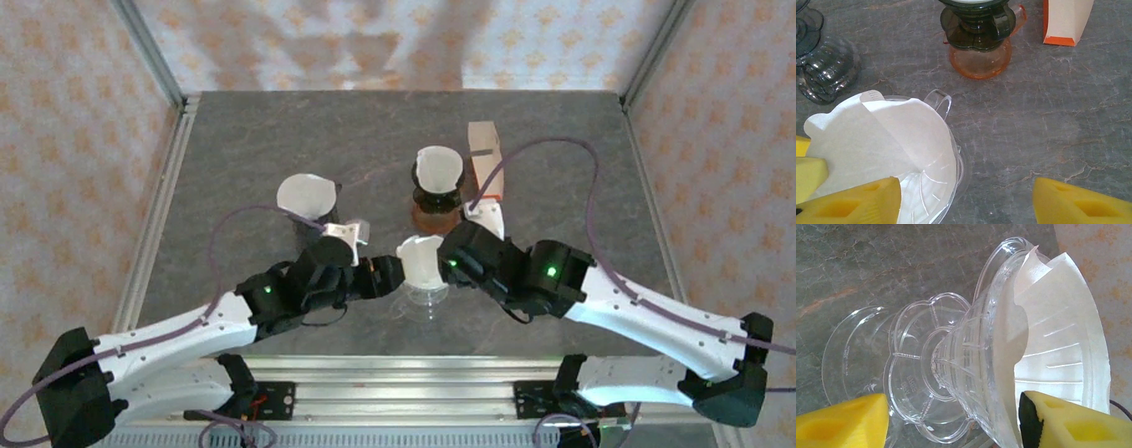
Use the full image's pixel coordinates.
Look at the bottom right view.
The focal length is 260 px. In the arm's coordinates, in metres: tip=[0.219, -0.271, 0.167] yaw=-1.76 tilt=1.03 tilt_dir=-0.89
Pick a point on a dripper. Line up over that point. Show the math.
Dripper: pixel (959, 368)
Spot straight below the gripper: (953, 405)
Offset right in the picture ≈ 0.013 m
Offset up in the picture ≈ 0.014 m
Picture right, in the arm's axes = (cos(yaw), sin(yaw)) = (cos(-1.76), sin(-1.76)) = (-0.188, -0.982)
Picture up, in the arm's axes = (-sin(yaw), cos(yaw)) = (0.982, -0.188)
Move = offset right × picture right + offset up × picture up = 0.013 × (-0.188, -0.982) + 0.014 × (0.982, -0.188) = (0.011, -0.015) m
Target = tip + move = (0.219, -0.271) + (0.011, -0.015) = (0.230, -0.286) m
Length of the move = √(0.011² + (-0.015)²) = 0.019 m
Lined up before the move (within 0.02 m)? 0.019 < 0.02, so yes
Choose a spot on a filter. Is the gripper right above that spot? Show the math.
Filter: pixel (1057, 342)
Spot straight below the gripper: (953, 405)
Offset right in the picture ≈ 0.089 m
Offset up in the picture ≈ 0.030 m
Picture right, in the arm's axes = (cos(yaw), sin(yaw)) = (cos(-1.76), sin(-1.76)) = (-0.188, -0.982)
Picture up, in the arm's axes = (-sin(yaw), cos(yaw)) = (0.982, -0.188)
Move = offset right × picture right + offset up × picture up = 0.089 × (-0.188, -0.982) + 0.030 × (0.982, -0.188) = (0.013, -0.093) m
Target = tip + move = (0.219, -0.271) + (0.013, -0.093) = (0.232, -0.364) m
Length of the move = √(0.013² + (-0.093)²) = 0.094 m
Lined up (within 0.02 m)? 0.094 ≥ 0.02, so no
